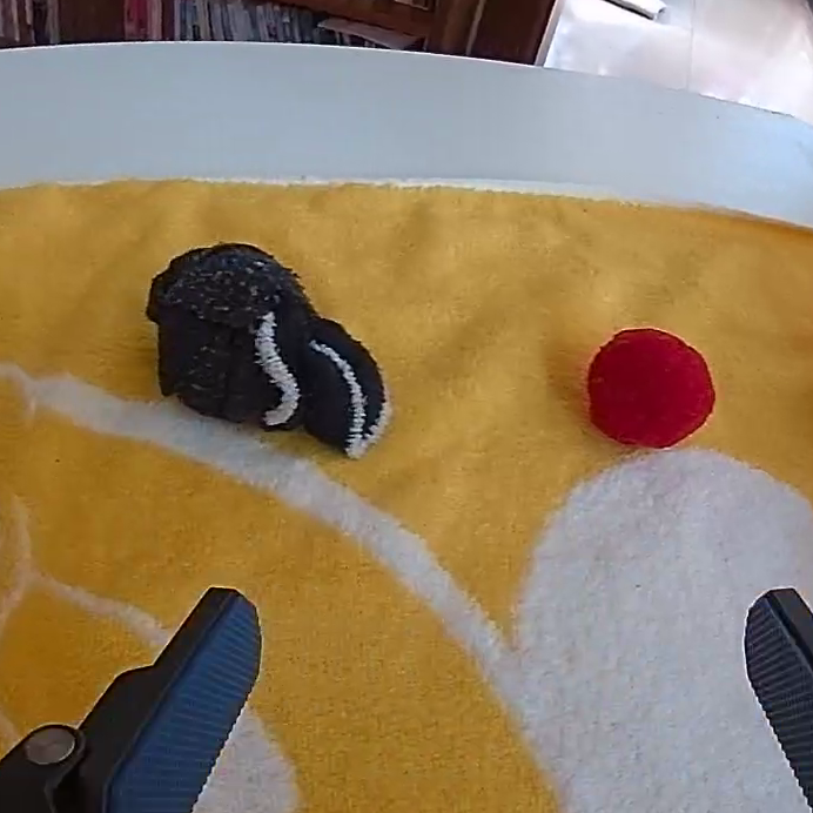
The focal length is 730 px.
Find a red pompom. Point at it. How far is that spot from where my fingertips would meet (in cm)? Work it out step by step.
Where the fingertips would meet: pixel (501, 589), depth ≈ 13.1 cm
Red pompom: pixel (652, 385), depth ≈ 22.7 cm
Ahead = object depth - fingertip depth = 22.7 - 13.1 = 9.6 cm
Right of the fingertips ≈ 4.8 cm
Down from the fingertips ≈ -4.0 cm
Total distance = sqrt(ahead^2 + right^2 + down^2) = sqrt(9.6^2 + 4.8^2 + (-4.0)^2) = 11.5 cm
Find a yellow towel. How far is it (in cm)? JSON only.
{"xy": [21, 397], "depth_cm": 19.6}
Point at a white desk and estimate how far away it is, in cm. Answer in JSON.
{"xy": [256, 115], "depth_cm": 33.1}
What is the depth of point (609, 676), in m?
0.19
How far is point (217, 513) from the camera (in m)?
0.19
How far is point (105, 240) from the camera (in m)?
0.25
